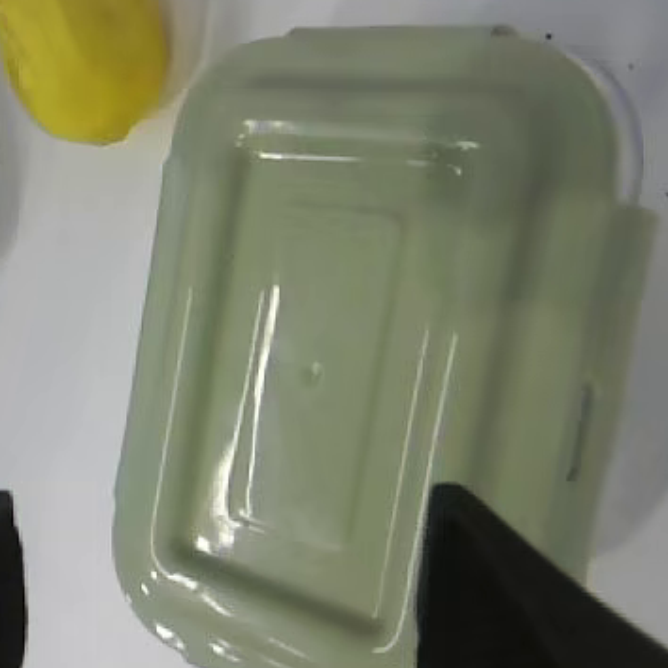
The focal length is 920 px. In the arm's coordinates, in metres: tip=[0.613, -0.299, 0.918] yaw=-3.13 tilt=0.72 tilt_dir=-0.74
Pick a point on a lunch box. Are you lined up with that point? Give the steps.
Lunch box: at (370, 382)
Where the gripper would land if lowered vertically: (492, 472)
Error right in the image ≈ -0.009 m
Error up in the image ≈ 0.023 m
Image right, in the arm's axes = (cos(yaw), sin(yaw)) = (cos(-3.13), sin(-3.13)) = (-1.000, -0.012)
Image up, in the arm's axes = (-sin(yaw), cos(yaw)) = (0.012, -1.000)
Move = error right × image right + error up × image up = -0.009 × (-1.000, -0.012) + 0.023 × (0.012, -1.000) = (0.009, -0.023) m
Target = tip + move = (0.613, -0.299) + (0.009, -0.023) = (0.622, -0.322) m
Length of the move = √(0.009² + (-0.023)²) = 0.025 m
Lined up (within 0.02 m)? 0.025 ≥ 0.02, so no
